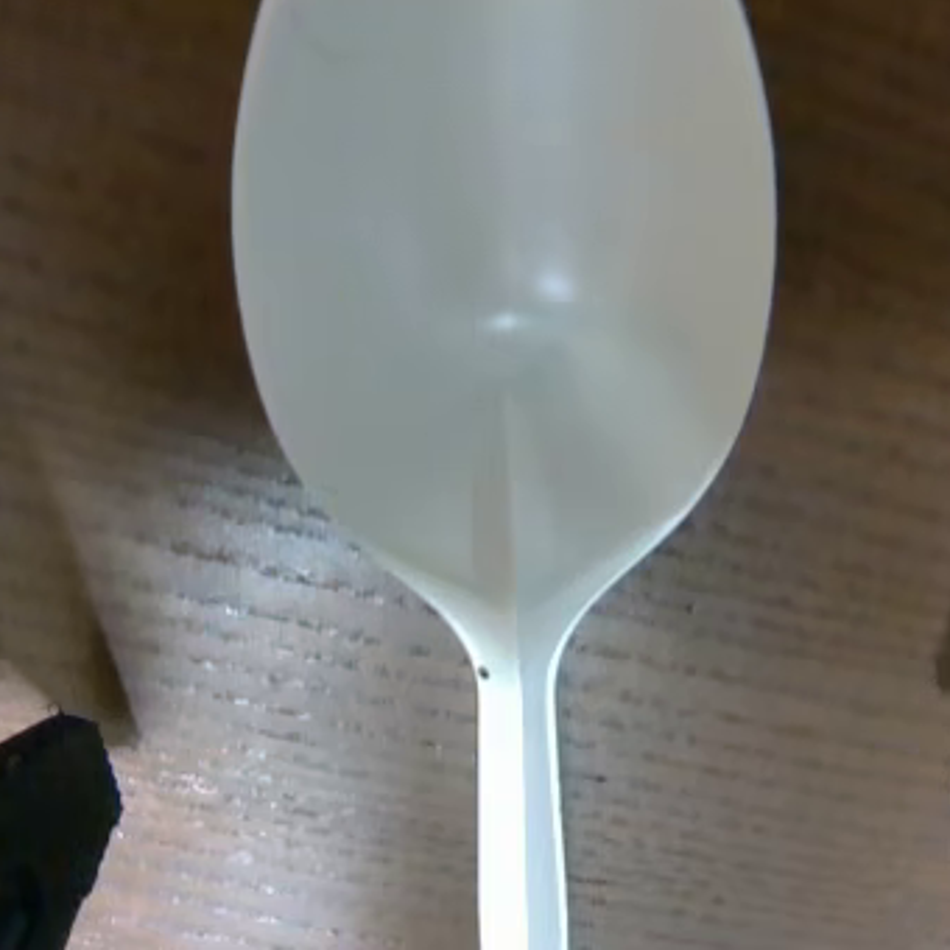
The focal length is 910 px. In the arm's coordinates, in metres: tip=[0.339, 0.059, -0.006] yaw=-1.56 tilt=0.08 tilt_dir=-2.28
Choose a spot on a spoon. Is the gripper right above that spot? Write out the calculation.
Spoon: pixel (507, 199)
Spot straight below the gripper: (513, 742)
Gap right in the image: about 0.000 m
Gap up in the image: about 0.059 m
Image right, in the arm's axes = (cos(yaw), sin(yaw)) = (cos(-1.56), sin(-1.56)) = (0.011, -1.000)
Image up, in the arm's axes = (-sin(yaw), cos(yaw)) = (1.000, 0.011)
Move = gap right * image right + gap up * image up = 0.000 * (0.011, -1.000) + 0.059 * (1.000, 0.011) = (0.059, 0.001) m
New position = tip + move = (0.339, 0.059) + (0.059, 0.001) = (0.398, 0.060) m
Distance to move = sqrt(0.059^2 + 0.001^2) = 0.059 m
Lined up (within 0.02 m)? 0.059 >= 0.02, so no
